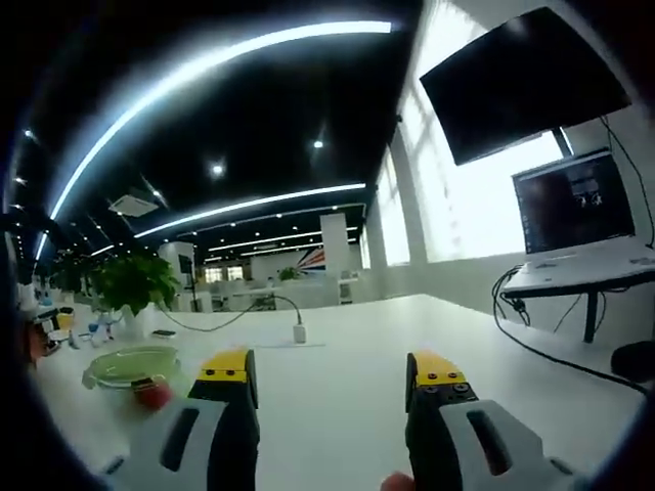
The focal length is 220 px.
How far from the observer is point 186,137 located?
2.14 m

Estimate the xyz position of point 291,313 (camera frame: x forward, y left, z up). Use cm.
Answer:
(102.6, 24.6, -30.3)

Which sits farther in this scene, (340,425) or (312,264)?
(312,264)

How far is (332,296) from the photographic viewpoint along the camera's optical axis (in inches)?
68.84

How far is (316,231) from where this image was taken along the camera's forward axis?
5840 millimetres

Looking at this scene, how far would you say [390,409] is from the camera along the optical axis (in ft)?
0.69

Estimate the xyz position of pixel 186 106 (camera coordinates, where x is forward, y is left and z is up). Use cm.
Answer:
(164.0, 183.6, 173.6)

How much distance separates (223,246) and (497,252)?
5989 millimetres

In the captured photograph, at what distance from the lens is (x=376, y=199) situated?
4.74m

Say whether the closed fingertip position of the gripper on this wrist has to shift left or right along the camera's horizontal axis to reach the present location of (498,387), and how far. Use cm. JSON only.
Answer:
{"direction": "right", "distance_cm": 19.2}

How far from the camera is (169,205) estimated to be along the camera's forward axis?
3.52 metres

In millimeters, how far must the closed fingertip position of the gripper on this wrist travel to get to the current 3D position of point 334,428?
158

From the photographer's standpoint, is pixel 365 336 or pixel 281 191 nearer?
pixel 365 336

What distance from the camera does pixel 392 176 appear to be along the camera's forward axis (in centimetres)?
319.6

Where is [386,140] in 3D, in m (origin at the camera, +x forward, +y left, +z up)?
(2.964, -0.697, 1.715)

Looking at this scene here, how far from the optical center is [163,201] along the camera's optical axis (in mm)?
3309

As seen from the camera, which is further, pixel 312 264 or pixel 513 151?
pixel 312 264

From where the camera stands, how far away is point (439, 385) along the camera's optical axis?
0.07 meters

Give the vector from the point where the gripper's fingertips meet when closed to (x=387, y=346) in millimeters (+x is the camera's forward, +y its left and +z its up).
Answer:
(320, -93, -156)

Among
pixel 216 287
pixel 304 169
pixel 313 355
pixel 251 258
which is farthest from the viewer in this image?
pixel 251 258

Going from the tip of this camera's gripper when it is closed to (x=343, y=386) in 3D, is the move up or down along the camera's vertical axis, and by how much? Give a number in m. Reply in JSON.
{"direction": "down", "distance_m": 0.154}

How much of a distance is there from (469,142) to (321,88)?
230.1 centimetres

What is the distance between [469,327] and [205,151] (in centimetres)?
363.1

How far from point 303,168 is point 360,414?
3.84 meters

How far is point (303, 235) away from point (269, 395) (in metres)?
5.61

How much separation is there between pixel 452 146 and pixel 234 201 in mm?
4564

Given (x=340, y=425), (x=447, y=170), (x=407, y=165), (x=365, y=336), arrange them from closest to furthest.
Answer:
(x=340, y=425), (x=365, y=336), (x=447, y=170), (x=407, y=165)
